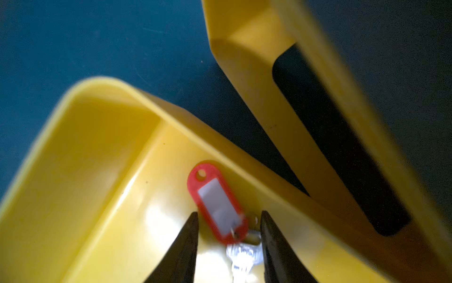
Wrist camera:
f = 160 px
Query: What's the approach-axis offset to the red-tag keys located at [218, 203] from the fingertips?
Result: 0.7 cm
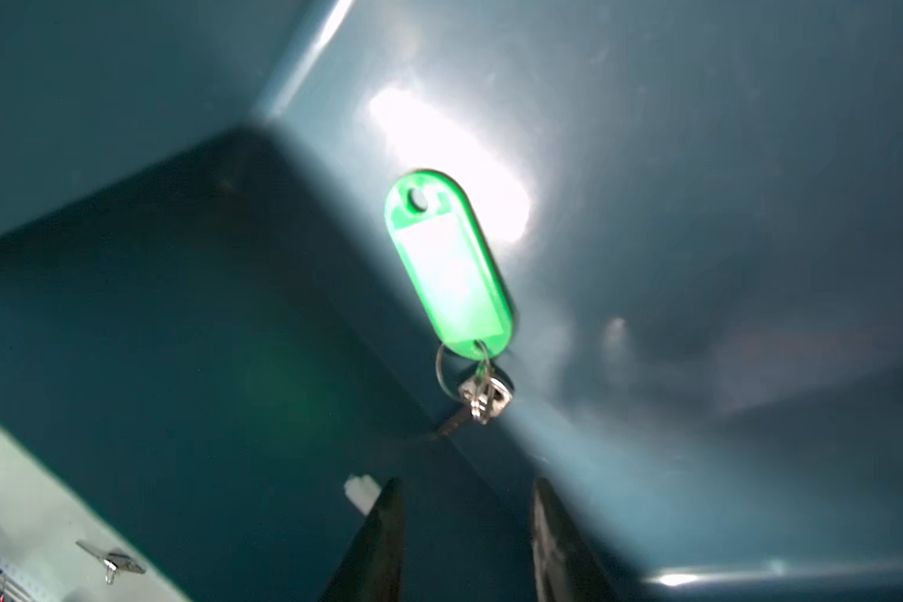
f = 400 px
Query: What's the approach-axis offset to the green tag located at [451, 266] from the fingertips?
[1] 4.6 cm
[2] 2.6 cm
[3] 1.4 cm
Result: 1
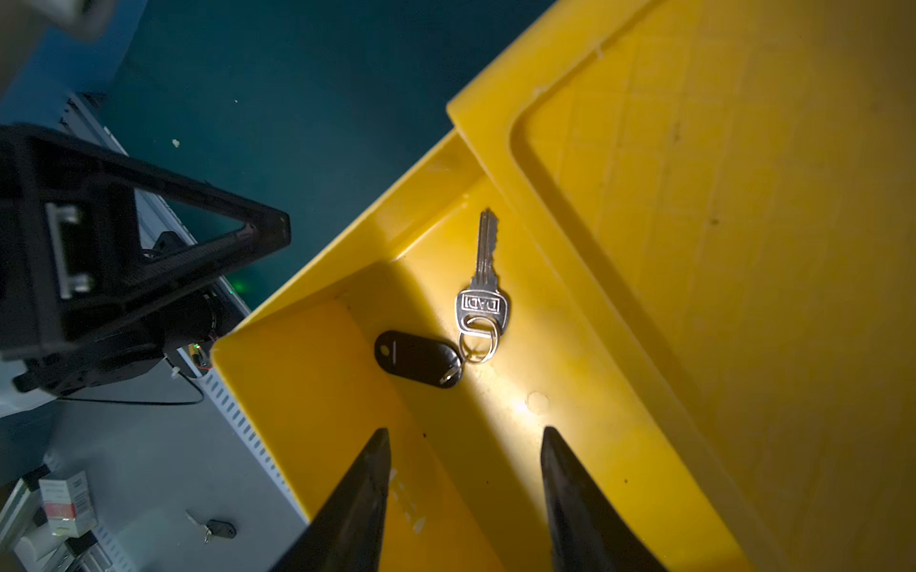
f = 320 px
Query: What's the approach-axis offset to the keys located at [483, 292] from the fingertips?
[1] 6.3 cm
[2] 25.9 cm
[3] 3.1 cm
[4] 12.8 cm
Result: 1
